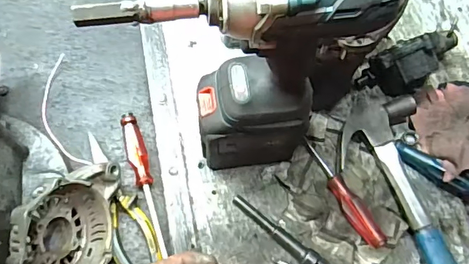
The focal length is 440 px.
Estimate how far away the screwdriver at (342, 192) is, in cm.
53.9
